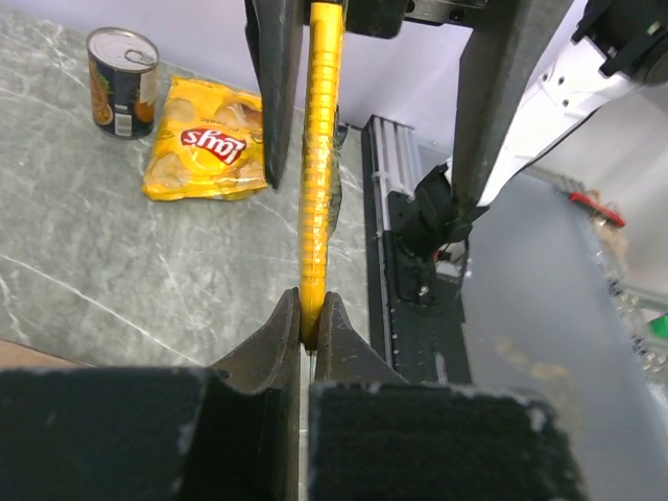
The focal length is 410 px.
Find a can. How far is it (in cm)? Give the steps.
Position in the image: (122, 68)
Endpoints: (123, 29), (123, 138)
Size in the image = 138 - 29 = 109 px
Real size ≈ 12.5 cm
Depth = focal length × real size / size in the image = 410 × 12.5 / 109 = 47.0 cm
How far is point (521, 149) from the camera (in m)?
0.45
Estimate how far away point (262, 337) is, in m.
0.10
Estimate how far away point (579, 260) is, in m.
0.80
